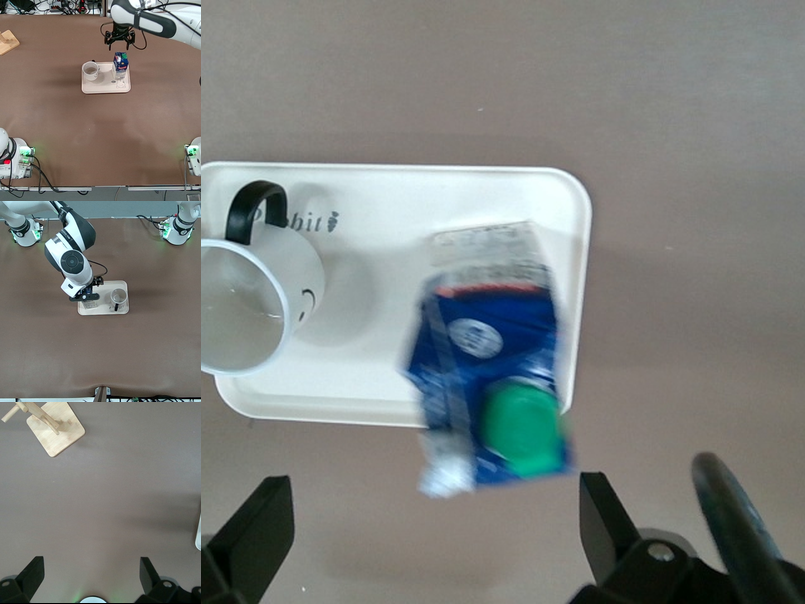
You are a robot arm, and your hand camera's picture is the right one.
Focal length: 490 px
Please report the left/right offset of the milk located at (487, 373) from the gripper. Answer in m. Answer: 0.020 m right, roughly.
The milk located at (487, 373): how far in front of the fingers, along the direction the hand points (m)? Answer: About 0.068 m along the axis.
